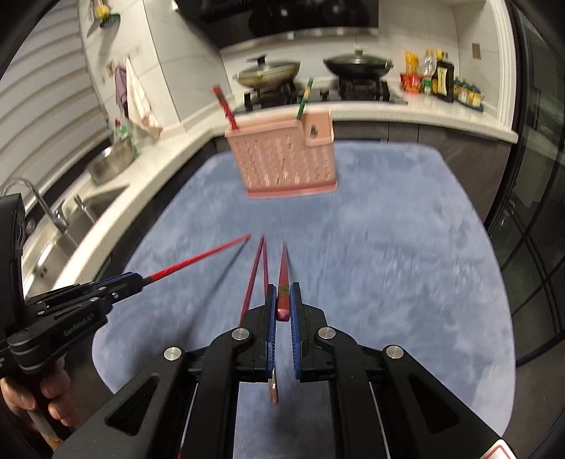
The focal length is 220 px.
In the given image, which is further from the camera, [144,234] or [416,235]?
[144,234]

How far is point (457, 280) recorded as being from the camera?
0.229m

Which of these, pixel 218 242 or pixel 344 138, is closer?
pixel 218 242

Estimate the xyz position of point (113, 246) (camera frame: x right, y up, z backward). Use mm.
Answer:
(-400, -22, -398)

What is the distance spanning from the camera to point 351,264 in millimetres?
291

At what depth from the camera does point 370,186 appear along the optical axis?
1.299 feet

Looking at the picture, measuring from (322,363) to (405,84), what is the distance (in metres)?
1.247

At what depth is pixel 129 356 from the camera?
243 mm

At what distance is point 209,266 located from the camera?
34.0 centimetres

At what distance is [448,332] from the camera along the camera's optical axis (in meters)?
0.190

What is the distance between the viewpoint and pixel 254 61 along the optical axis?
0.976 metres

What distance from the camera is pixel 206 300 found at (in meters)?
0.297

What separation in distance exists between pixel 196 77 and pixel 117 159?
551 mm

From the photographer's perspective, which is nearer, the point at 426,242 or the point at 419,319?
the point at 419,319

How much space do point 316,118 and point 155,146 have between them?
0.800 m

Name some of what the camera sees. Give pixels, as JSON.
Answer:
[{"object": "dark red chopstick", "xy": [283, 266]}]

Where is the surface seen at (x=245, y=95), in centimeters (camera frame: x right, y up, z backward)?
(-18.1, 65.9, -85.5)

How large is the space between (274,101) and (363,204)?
2.465 feet
